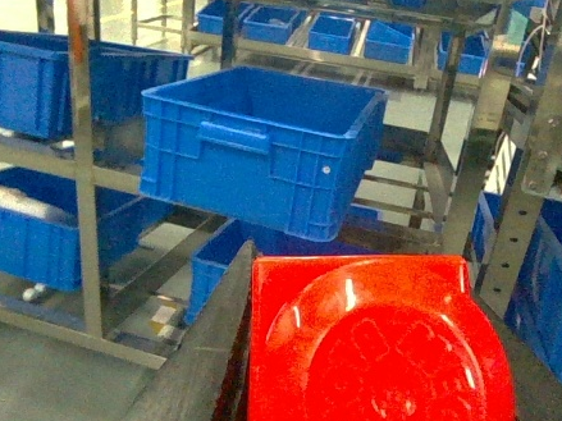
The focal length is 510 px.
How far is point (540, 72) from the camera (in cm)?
72.9
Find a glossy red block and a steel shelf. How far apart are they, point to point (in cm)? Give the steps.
Glossy red block: at (378, 349), depth: about 6.3 cm
Steel shelf: at (80, 81), depth: about 86.3 cm
Offset across the image: about 38.9 cm
Depth offset = 86.3 - 6.3 = 80.0 cm
Distance = sqrt(offset across the image^2 + depth offset^2) = sqrt(38.9^2 + 80.0^2) = 89.0 cm
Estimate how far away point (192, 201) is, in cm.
78.8
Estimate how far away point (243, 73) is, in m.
1.14
